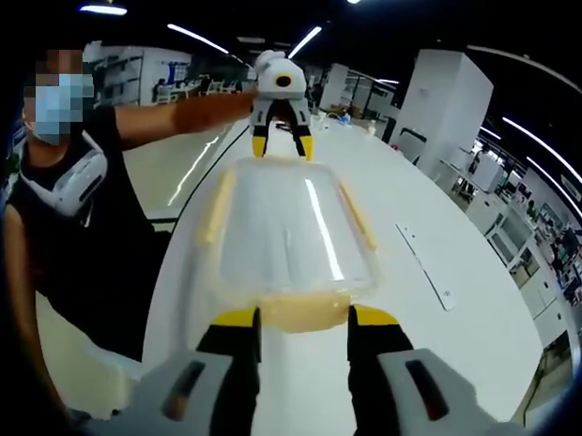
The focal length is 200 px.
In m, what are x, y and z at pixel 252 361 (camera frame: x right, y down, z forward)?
(-0.016, 0.055, 0.061)

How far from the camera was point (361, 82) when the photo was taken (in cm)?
536.9

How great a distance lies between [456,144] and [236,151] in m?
3.217

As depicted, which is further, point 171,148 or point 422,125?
point 171,148

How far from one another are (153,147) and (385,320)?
12.227 ft

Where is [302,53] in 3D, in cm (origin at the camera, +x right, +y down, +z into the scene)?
(28.8, -542.0, 484.4)

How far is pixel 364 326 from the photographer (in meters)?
0.081

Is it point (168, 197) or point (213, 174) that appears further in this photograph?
point (168, 197)

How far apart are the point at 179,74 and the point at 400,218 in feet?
22.926

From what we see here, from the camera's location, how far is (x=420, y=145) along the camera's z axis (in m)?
1.449

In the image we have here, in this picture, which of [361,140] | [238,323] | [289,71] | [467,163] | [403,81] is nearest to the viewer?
[238,323]

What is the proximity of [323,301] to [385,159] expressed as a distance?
1.136 metres

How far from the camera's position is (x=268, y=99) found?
28.5cm

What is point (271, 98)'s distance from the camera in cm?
28.4

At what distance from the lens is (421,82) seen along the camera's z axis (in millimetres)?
2131

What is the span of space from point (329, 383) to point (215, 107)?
55.1 cm

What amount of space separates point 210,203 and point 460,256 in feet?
2.495

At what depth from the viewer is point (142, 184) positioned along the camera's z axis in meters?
1.822

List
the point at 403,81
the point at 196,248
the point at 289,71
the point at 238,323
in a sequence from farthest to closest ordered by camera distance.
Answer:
1. the point at 403,81
2. the point at 196,248
3. the point at 289,71
4. the point at 238,323

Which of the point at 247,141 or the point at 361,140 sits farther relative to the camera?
the point at 361,140

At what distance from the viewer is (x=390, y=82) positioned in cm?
461.7

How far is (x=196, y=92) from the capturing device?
4.675 m

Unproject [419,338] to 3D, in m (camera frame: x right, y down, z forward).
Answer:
(0.231, 0.220, 0.256)
